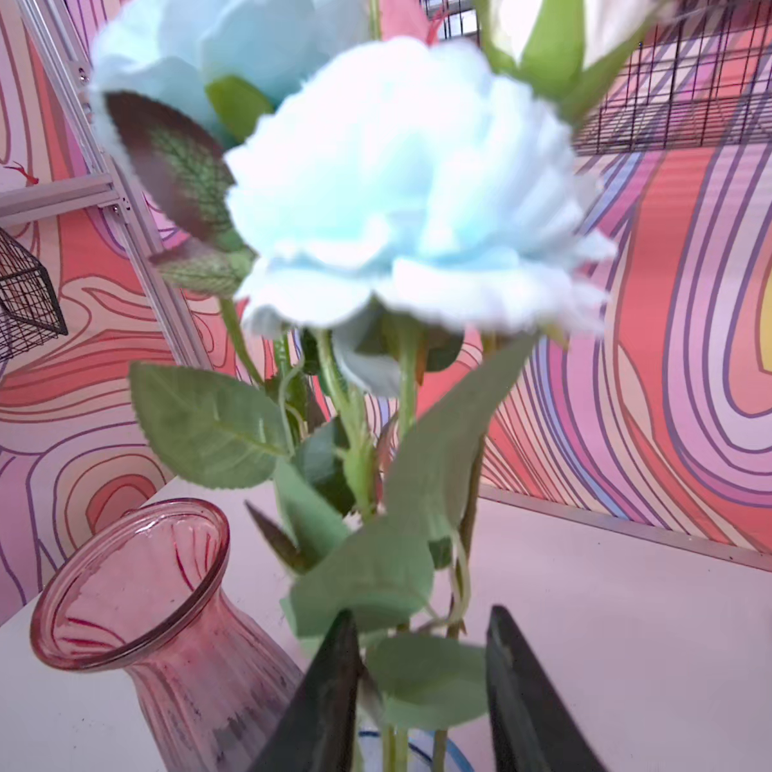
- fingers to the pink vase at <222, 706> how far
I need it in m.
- Approx. 0.242 meters.
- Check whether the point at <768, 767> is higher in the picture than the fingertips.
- No.
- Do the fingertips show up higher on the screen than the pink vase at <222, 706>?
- Yes.
